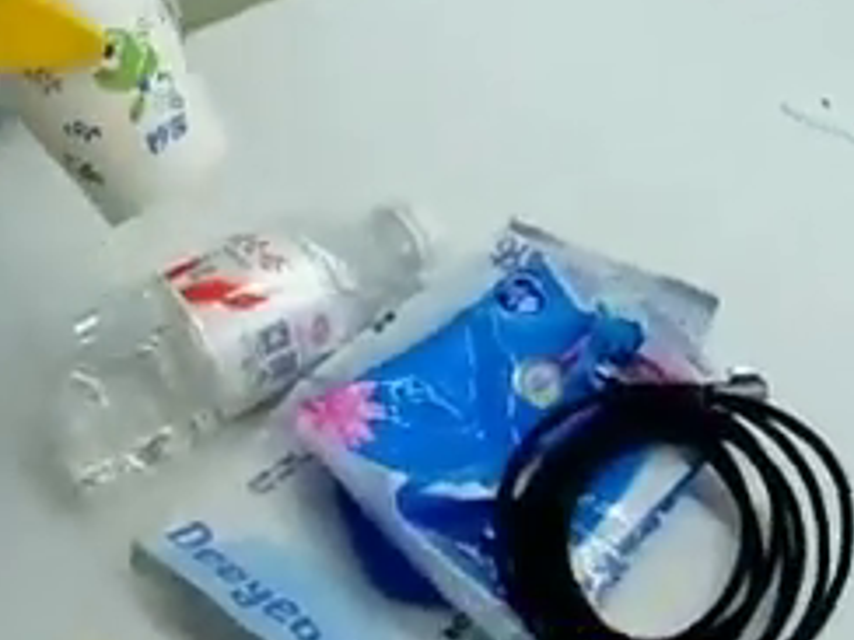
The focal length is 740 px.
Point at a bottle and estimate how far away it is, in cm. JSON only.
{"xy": [201, 344], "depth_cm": 24.8}
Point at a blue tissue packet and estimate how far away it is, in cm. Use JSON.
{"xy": [418, 414], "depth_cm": 25.0}
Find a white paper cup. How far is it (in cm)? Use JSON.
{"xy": [131, 124], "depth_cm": 21.9}
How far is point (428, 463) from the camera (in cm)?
23.5
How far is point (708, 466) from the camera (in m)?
0.236
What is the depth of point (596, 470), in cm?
22.1
